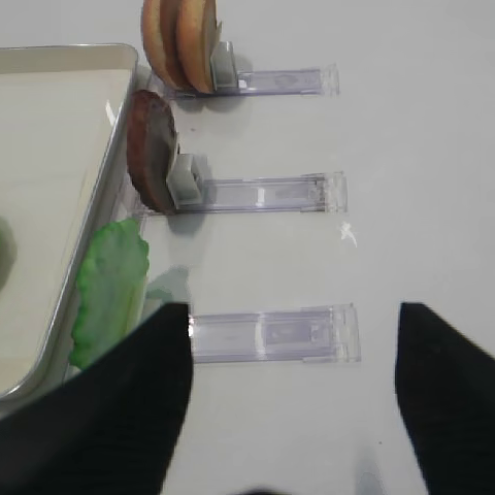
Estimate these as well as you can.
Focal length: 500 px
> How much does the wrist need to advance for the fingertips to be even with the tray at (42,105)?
32.0 cm.
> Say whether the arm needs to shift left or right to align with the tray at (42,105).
Left.
